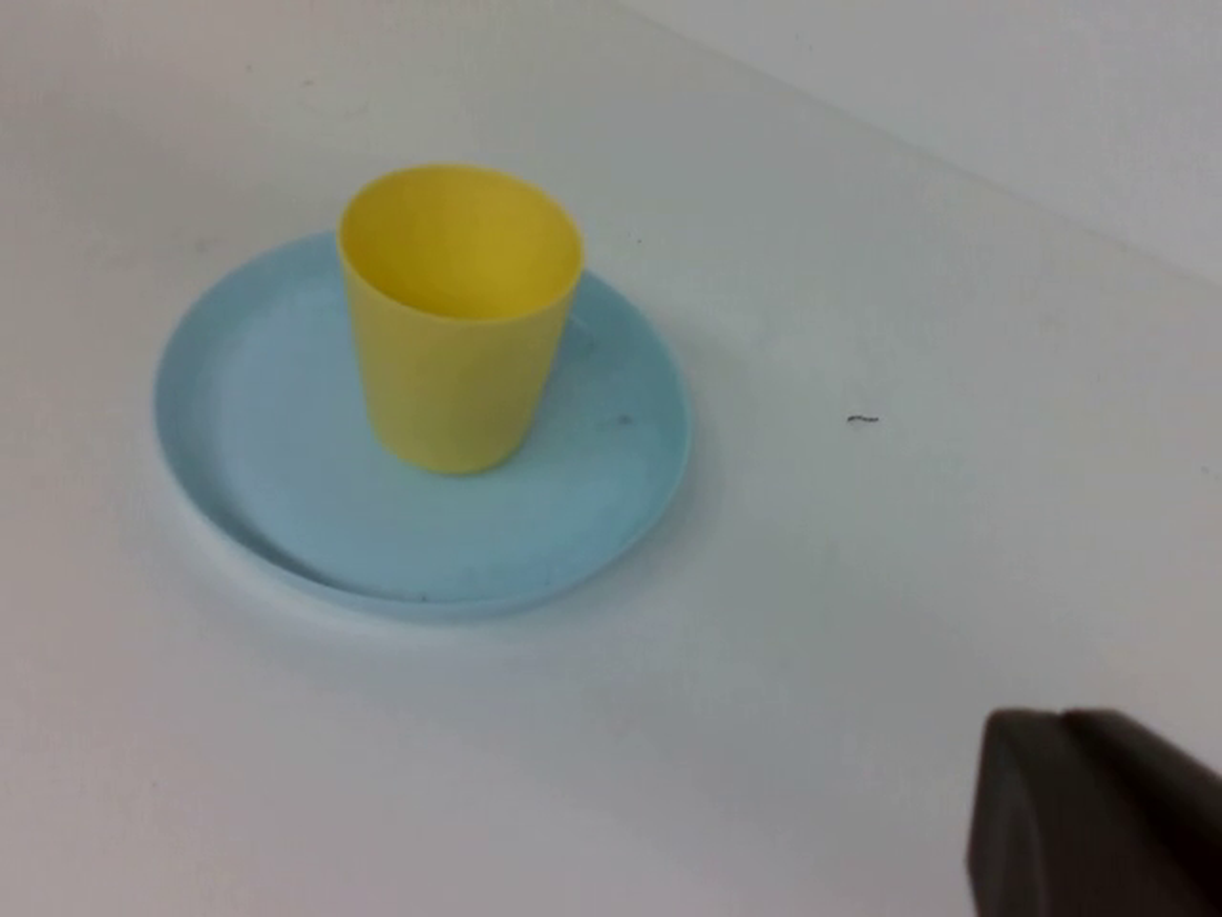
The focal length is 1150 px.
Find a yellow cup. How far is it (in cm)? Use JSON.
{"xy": [461, 256], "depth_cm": 39.5}
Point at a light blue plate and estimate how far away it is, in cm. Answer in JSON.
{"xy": [270, 447], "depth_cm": 40.4}
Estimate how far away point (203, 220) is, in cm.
47.1
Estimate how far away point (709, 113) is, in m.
0.573
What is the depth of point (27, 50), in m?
0.523
